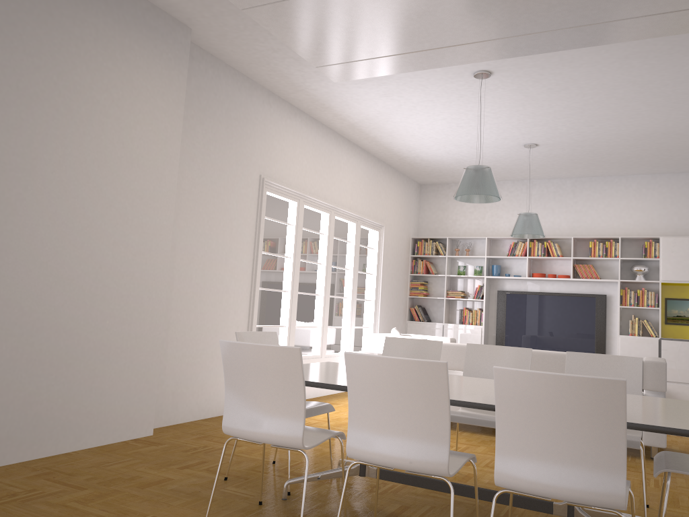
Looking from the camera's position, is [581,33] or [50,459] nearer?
[50,459]

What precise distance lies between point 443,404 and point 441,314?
26.3 ft

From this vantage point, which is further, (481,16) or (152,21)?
(152,21)

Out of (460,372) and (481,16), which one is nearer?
(481,16)

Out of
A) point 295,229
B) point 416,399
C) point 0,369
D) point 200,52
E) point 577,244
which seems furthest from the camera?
point 577,244

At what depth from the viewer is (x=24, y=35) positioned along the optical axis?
3.89 metres

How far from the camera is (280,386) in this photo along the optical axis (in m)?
2.82

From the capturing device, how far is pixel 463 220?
1048cm

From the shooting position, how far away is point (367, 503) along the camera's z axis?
3489 millimetres

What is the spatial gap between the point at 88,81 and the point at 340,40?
1.99 metres

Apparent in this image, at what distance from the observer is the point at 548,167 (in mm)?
9194

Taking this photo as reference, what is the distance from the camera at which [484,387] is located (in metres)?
3.42

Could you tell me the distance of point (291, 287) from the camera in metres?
7.08

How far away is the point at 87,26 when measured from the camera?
4318 millimetres

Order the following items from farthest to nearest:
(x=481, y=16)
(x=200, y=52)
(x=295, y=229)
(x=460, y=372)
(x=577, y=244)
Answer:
(x=577, y=244) → (x=295, y=229) → (x=460, y=372) → (x=200, y=52) → (x=481, y=16)

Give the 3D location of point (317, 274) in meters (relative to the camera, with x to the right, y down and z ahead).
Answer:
(-0.34, 0.38, 7.72)

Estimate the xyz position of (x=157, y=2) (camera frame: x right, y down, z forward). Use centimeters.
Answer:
(-152, -198, 485)

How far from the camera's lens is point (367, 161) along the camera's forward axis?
29.3 ft

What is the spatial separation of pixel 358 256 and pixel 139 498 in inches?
222

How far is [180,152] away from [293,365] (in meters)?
3.24

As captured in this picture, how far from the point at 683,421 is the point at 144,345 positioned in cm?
380

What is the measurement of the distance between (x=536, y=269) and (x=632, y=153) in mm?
2397

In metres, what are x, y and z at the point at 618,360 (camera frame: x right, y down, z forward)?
(1.83, 0.76, 3.99)
